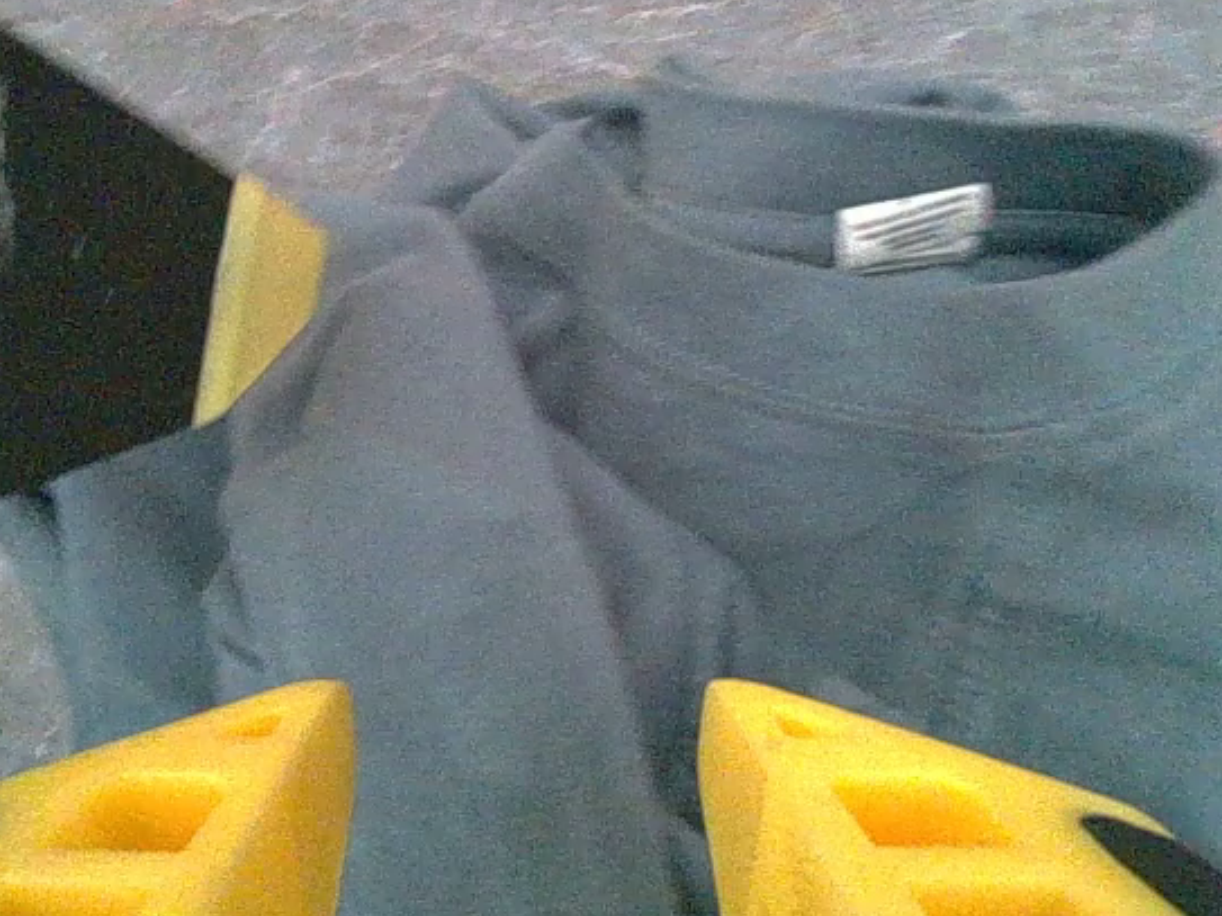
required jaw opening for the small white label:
13 millimetres
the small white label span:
29 millimetres
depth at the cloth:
192 millimetres
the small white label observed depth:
168 millimetres
